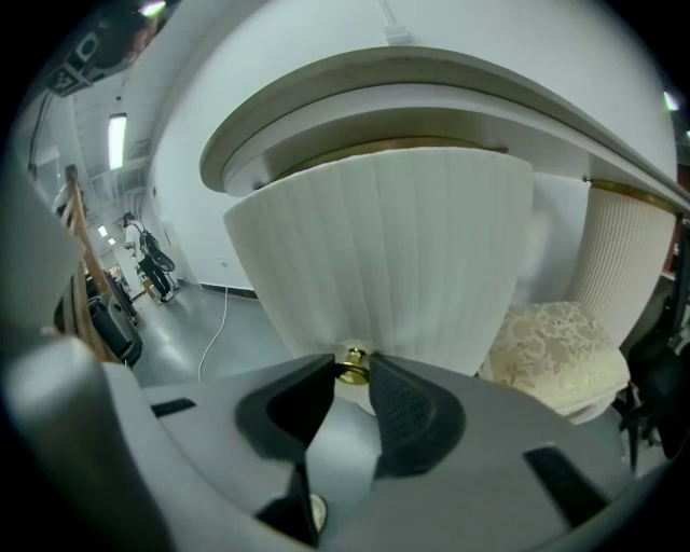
What's the z-distance of the small gold knob from the camera? Write numbers in words. Answer "not visible" if you can't see it. -> Four inches.
Does point column 355, row 418 or point column 230, row 256 sit farther from the camera? -> Point column 230, row 256.
